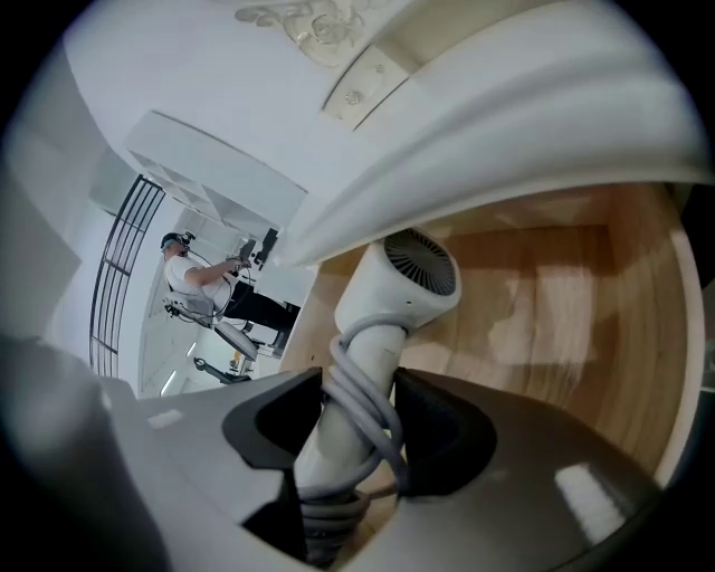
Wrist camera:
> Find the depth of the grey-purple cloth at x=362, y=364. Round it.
Grey-purple cloth not visible.
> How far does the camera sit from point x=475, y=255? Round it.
0.15m.
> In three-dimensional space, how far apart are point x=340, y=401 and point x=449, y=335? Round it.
0.11m.
